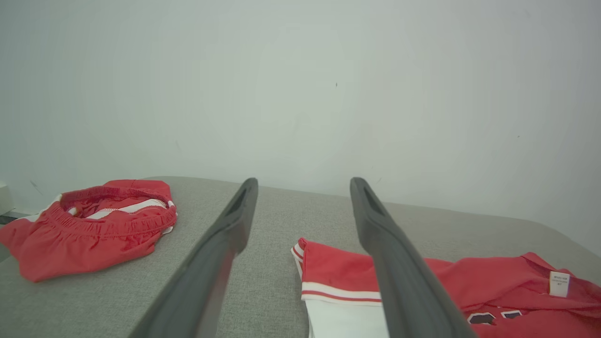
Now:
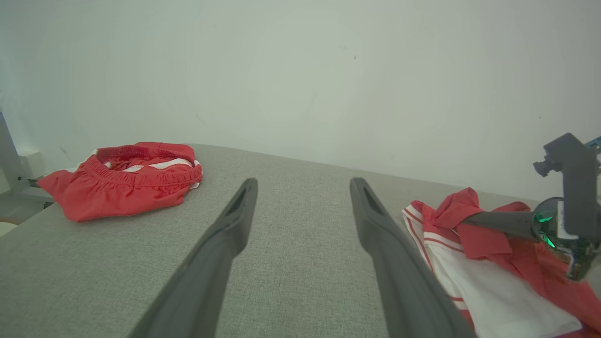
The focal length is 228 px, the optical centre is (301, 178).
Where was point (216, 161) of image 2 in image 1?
[194, 198]
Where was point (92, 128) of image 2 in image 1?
[64, 161]
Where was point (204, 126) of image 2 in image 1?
[184, 157]
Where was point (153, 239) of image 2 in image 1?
[118, 300]
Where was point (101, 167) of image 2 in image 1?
[64, 216]
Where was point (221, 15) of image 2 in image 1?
[200, 48]
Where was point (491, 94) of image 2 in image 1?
[467, 119]
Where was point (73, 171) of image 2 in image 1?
[34, 220]
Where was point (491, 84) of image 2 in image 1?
[466, 109]
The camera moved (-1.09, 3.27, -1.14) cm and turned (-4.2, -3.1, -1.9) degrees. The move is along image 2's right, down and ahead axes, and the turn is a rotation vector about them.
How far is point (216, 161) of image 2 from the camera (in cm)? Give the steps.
Match in image 1: (194, 198)
Lens distortion: small
Without the rotation = (194, 198) rotated by (4.2, 3.1, 1.9) degrees = (209, 178)
Shift in y = 178 − 161 = 17 px
Pixels from centre = 178 − 178 = 0 px
Depth = (focal length × move down − pixels from centre × move ahead) ÷ shift = (228 × 3.27 − 0 × (-1.14)) ÷ 17 = (745.56 − 0) ÷ 17 = 745.56 ÷ 17 = 43.9 cm
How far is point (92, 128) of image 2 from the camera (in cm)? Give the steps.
Match in image 1: (64, 161)
Lens distortion: too large to triangulate
Depth ≈ 69.0 cm
